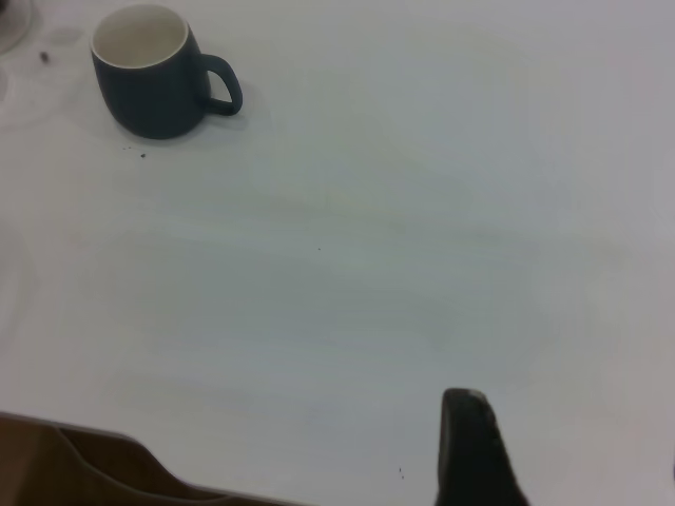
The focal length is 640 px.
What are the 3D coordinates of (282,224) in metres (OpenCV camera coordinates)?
(-0.042, -0.029, 0.542)

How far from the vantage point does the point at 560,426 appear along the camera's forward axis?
1.499 ft

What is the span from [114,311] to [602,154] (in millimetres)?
436

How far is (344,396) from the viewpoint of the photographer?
18.48 inches

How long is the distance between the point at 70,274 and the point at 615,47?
546 millimetres

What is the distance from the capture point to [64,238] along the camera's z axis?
0.54 meters

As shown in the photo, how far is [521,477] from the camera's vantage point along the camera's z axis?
0.44 metres

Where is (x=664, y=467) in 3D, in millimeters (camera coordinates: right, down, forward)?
(228, 143, 442)

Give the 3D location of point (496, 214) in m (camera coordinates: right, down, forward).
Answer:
(0.139, -0.037, 0.543)

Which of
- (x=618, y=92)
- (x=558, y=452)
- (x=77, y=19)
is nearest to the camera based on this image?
(x=558, y=452)

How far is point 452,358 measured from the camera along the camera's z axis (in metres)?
0.48

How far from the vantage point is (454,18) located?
25.81 inches

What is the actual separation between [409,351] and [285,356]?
94 millimetres

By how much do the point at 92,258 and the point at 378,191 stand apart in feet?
0.80

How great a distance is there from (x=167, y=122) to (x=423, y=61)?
25.3cm

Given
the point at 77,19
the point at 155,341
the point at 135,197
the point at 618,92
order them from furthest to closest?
1. the point at 77,19
2. the point at 618,92
3. the point at 135,197
4. the point at 155,341

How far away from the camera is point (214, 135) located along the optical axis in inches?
23.16

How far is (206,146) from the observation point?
1.911 feet

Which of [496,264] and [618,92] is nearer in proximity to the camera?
[496,264]

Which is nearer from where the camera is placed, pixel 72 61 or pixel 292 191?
pixel 292 191

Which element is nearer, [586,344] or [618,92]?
[586,344]

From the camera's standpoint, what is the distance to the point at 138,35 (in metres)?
0.53

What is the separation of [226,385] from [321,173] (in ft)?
0.67
